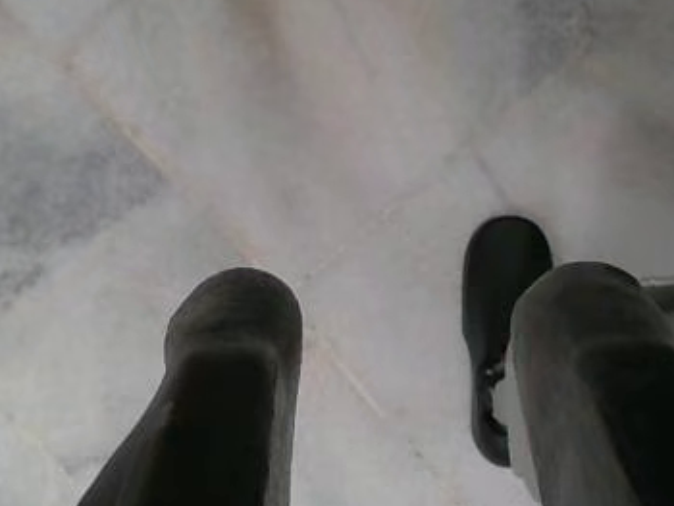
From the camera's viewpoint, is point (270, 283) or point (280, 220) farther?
point (280, 220)

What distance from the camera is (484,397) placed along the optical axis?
0.591 meters

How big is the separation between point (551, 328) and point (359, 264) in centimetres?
52.2

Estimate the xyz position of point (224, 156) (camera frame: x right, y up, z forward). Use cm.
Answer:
(-8.7, 7.5, 62.2)

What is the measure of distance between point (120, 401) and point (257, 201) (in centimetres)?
20.0

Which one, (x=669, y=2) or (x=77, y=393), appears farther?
(x=77, y=393)

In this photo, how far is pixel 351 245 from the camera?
0.612 metres

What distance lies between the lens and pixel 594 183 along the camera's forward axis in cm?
58.7

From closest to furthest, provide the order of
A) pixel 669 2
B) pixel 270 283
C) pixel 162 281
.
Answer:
pixel 270 283 → pixel 669 2 → pixel 162 281

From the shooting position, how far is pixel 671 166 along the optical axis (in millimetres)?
579

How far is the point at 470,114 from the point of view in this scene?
0.595 meters

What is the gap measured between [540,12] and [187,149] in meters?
0.285

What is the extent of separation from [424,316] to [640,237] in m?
0.170

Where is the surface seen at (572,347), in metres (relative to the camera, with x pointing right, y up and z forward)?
(0.024, -0.010, 0.082)

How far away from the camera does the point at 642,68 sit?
0.578 metres

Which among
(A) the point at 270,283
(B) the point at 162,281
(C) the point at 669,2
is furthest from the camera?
(B) the point at 162,281

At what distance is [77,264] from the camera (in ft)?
2.119

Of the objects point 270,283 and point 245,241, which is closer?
point 270,283

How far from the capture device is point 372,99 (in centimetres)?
60.3

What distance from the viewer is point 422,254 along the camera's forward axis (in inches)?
23.85

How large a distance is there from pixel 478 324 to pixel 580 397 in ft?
1.696

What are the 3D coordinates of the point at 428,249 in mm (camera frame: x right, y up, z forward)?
(70, 3, 605)

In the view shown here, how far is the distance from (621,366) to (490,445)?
0.546m
